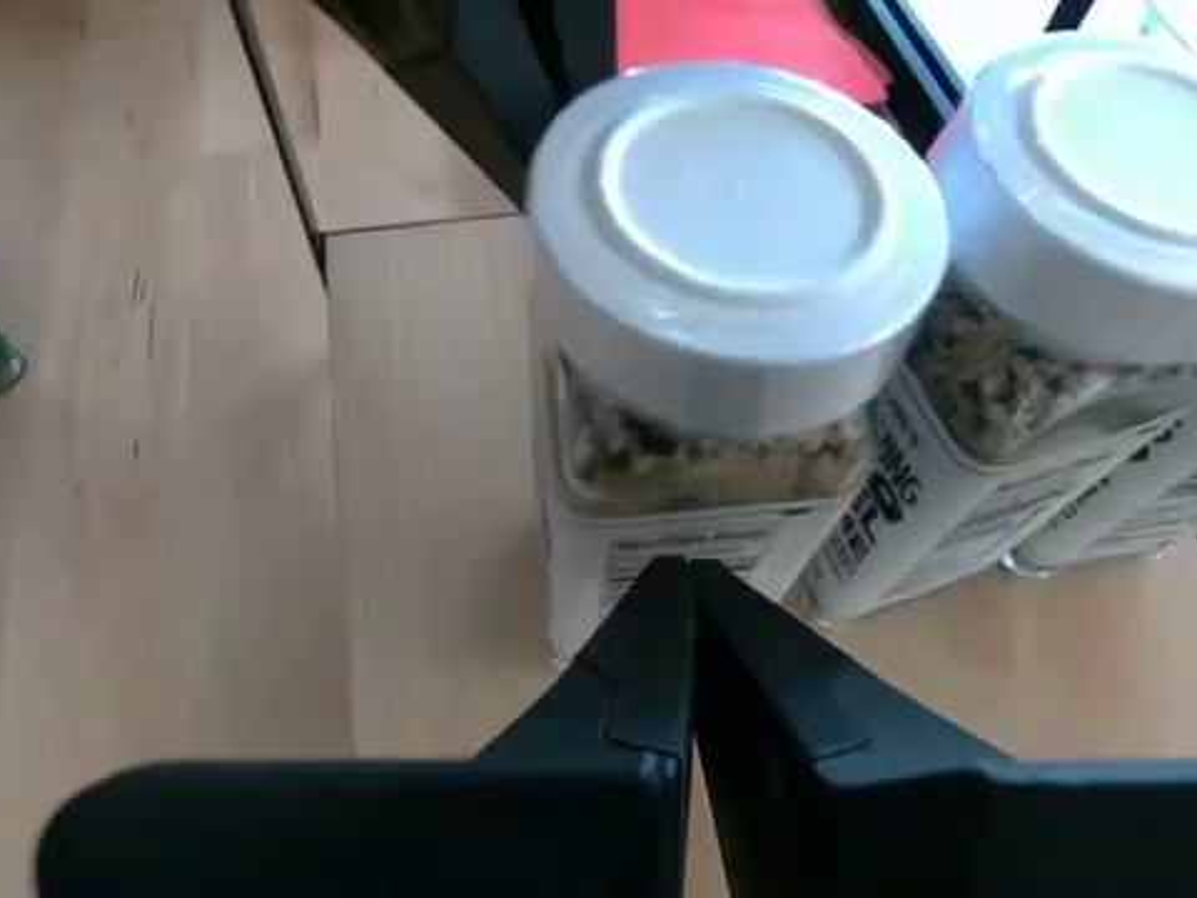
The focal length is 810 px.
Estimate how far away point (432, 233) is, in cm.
22.2
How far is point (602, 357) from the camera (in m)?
0.09
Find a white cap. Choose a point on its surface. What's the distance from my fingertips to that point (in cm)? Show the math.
Where the fingertips would meet: at (692, 591), depth ~ 10.9 cm
White cap: at (734, 203), depth ~ 8.3 cm
Forward = object depth - fingertip depth = 8.3 - 10.9 = -2.6 cm
Right of the fingertips ~ 0.2 cm
Down from the fingertips ~ -4.4 cm
Total distance = sqrt(forward**2 + right**2 + down**2) = sqrt((-2.6)**2 + 0.2**2 + (-4.4)**2) = 5.1 cm
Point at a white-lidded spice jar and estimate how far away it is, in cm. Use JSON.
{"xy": [1143, 195], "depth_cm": 8.8}
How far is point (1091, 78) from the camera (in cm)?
9.9
